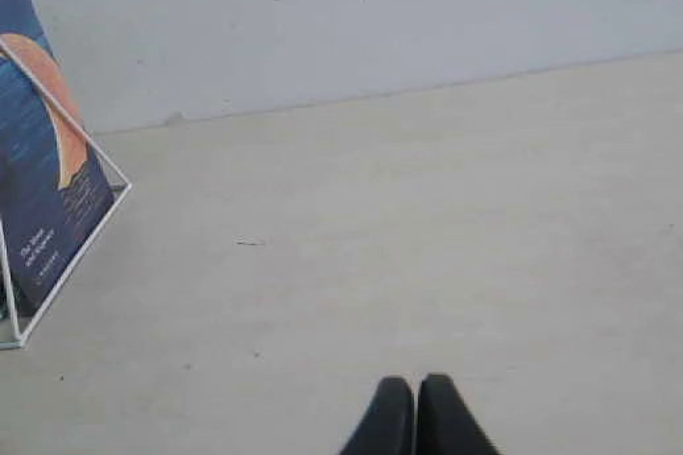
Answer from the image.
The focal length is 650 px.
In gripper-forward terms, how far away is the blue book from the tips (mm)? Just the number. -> 345
